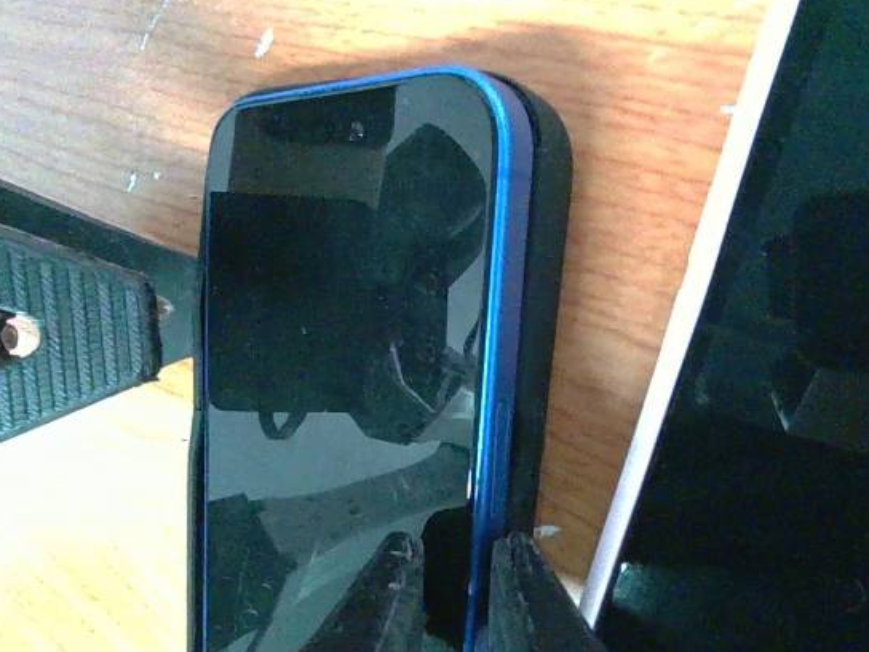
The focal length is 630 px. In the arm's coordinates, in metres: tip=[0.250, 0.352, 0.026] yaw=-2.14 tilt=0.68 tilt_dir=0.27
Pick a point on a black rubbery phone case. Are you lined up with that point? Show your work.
Black rubbery phone case: at (553, 154)
Spot straight below the gripper: (461, 556)
Gap right in the picture ≈ 0.013 m
Gap up in the picture ≈ 0.059 m
Picture right, in the arm's axes = (cos(yaw), sin(yaw)) = (cos(-2.14), sin(-2.14)) = (-0.539, -0.842)
Picture up, in the arm's axes = (-sin(yaw), cos(yaw)) = (0.842, -0.539)
Move = gap right · picture right + gap up · picture up = 0.013 · (-0.539, -0.842) + 0.059 · (0.842, -0.539) = (0.043, -0.043) m
Target = tip + move = (0.250, 0.352) + (0.043, -0.043) = (0.293, 0.309) m
Distance to move = √(0.043² + (-0.043)²) = 0.061 m
Lined up (within 0.02 m)? 0.061 ≥ 0.02, so no
